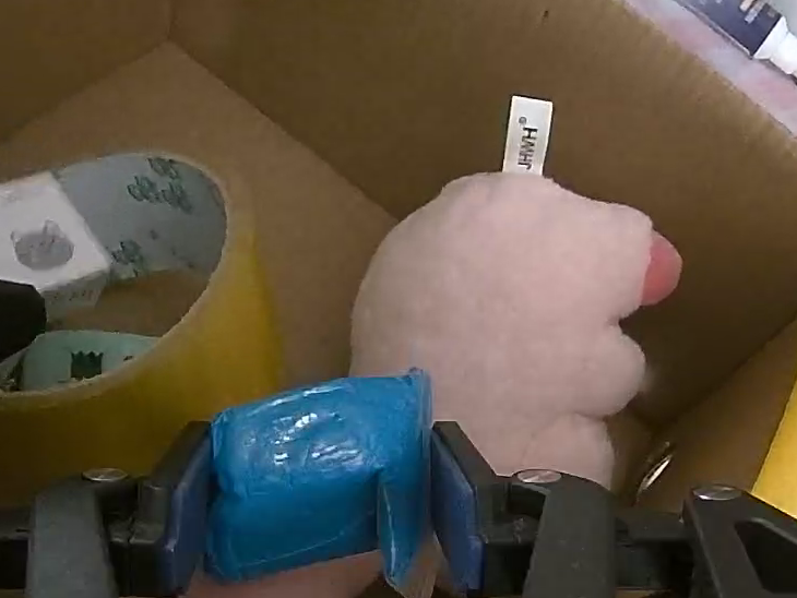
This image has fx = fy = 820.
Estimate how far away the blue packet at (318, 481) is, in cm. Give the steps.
True span ≈ 2.9 cm
Endpoints: (318, 561), (320, 384)
Apparent span = √((320 - 318)² + (561 - 384)²) = 177 px
Depth = focal length × true span / apparent span = 820 × 2.9 / 177 = 13.4 cm
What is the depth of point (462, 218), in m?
0.198
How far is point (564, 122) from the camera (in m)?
0.211
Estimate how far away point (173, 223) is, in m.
0.217
